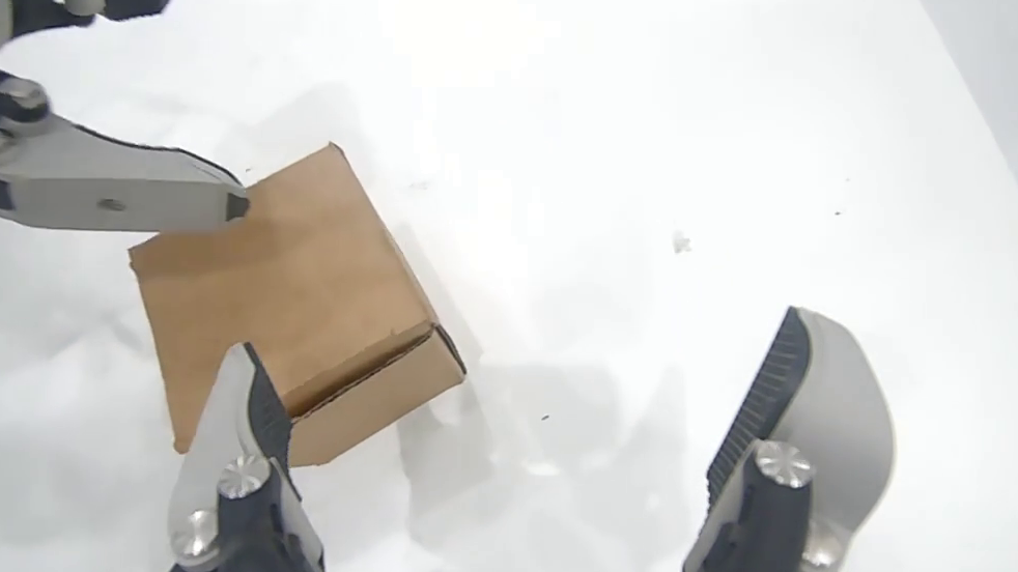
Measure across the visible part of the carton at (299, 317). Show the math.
Real size ≈ 8.3 cm
Edges: (165, 389), (406, 262)
Size in pixels = √((406 - 165)² + (389 - 262)²) = 272 px
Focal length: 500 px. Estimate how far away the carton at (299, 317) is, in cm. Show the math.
Distance from the camera = focal length · real size / size in pixels = 500 · 8.3 / 272 = 15.3 cm
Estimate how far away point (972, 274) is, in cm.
22.7
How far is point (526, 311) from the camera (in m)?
0.234
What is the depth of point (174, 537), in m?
0.075
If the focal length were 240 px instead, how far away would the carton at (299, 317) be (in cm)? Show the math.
Distance from the camera = focal length · real size / size in pixels = 240 · 8.3 / 272 = 7.3 cm
